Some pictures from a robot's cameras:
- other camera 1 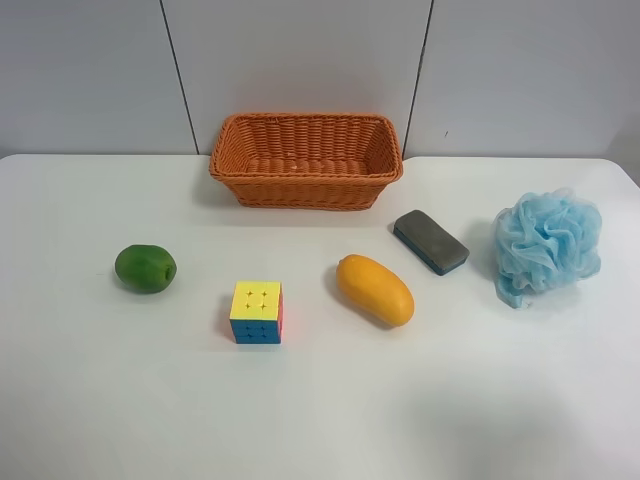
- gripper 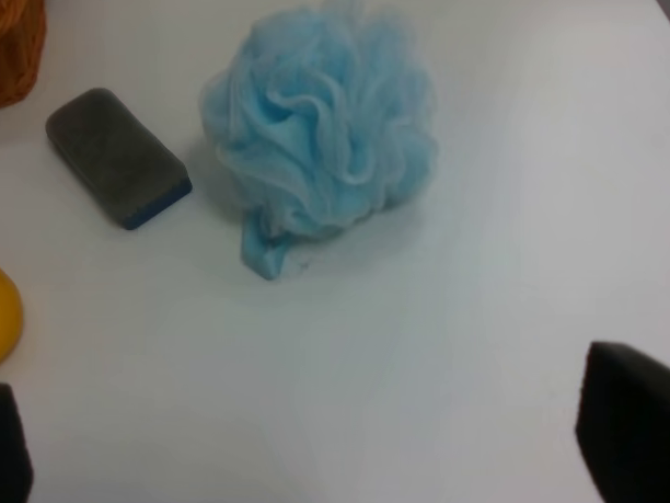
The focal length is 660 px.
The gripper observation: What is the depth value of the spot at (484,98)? About 0.411 meters.
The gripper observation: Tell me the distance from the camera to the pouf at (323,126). About 0.291 meters.
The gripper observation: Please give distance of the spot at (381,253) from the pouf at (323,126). About 0.090 meters.
